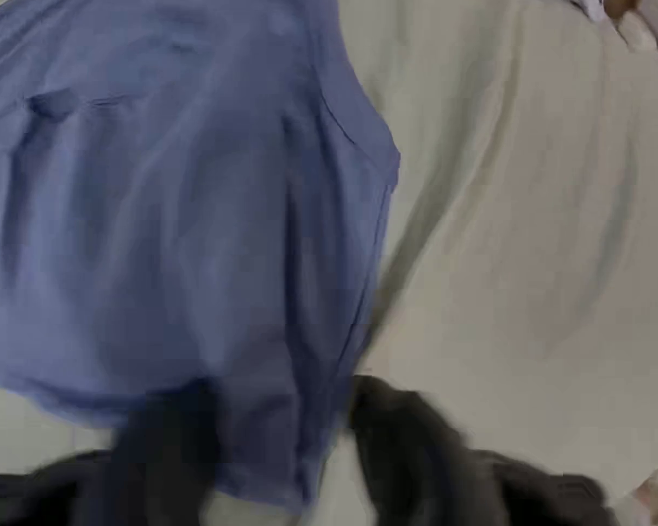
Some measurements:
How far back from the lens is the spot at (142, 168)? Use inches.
In camera coordinates, the spot at (142, 168) has a depth of 4.1 in.
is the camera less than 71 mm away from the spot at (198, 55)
No
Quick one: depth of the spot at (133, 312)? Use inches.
From the viewpoint of this photo, the spot at (133, 312) is 4.0 in away.
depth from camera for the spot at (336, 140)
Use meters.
From the lens, the spot at (336, 140) is about 0.114 m away.
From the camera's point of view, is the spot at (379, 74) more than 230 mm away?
No
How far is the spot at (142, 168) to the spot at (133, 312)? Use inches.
The straight-line distance between the spot at (142, 168) and the spot at (133, 312) is 2.3 in.
